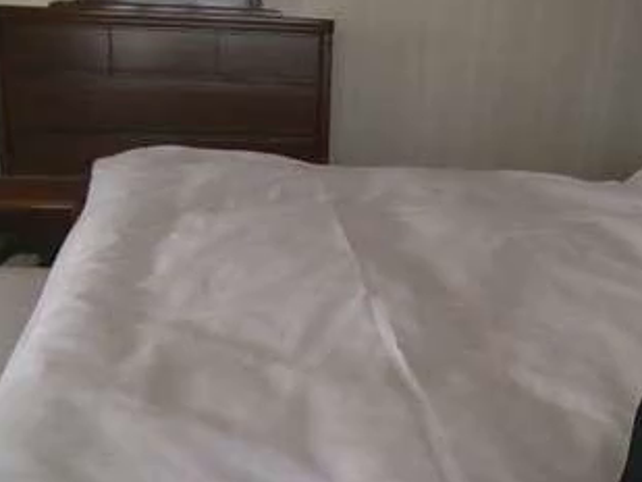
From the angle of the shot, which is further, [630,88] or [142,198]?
[630,88]

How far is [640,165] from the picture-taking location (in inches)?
144.90

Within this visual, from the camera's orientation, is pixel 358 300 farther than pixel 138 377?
Yes

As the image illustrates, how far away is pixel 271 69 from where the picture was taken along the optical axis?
2.931m

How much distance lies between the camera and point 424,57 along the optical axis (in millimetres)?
3458

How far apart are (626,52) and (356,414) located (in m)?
3.414

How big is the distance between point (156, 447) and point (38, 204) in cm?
104.5

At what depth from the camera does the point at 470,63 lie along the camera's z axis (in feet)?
11.442

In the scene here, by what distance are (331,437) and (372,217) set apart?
61.7 cm

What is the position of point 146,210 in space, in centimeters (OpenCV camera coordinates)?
(-23.0, -3.7, 110.1)

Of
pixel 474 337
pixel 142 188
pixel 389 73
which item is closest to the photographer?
pixel 474 337

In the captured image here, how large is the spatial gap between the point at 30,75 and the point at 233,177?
1811 mm

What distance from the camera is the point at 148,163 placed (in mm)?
1392

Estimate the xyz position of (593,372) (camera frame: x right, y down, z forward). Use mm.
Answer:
(213, 103, 624)

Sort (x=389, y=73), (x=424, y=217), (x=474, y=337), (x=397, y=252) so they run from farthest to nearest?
(x=389, y=73), (x=424, y=217), (x=397, y=252), (x=474, y=337)

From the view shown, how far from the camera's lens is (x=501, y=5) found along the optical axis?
11.315 ft

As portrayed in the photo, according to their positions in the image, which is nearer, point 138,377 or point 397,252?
point 138,377

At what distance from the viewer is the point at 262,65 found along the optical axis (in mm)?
2925

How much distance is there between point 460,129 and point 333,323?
9.700ft

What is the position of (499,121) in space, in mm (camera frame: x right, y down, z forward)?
(768, -505, 3558)

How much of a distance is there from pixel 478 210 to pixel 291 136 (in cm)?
191.1

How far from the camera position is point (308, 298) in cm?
75.8

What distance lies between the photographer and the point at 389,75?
3461 millimetres
